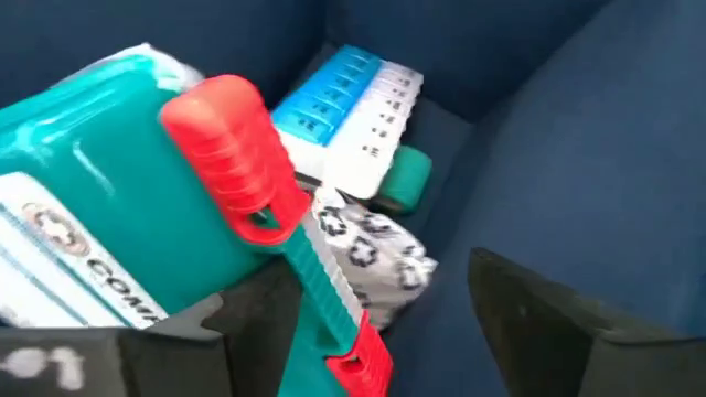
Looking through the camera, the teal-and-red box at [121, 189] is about 7.1 centimetres away.
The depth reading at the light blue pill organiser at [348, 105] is 27.9 centimetres.
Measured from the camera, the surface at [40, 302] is 7.4 centimetres away.
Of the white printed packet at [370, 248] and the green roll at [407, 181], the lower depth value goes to the white printed packet.
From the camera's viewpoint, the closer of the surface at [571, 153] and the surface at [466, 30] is the surface at [571, 153].
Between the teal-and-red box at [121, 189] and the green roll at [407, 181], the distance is 26.4 centimetres.
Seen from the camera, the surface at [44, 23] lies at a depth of 16.9 centimetres.
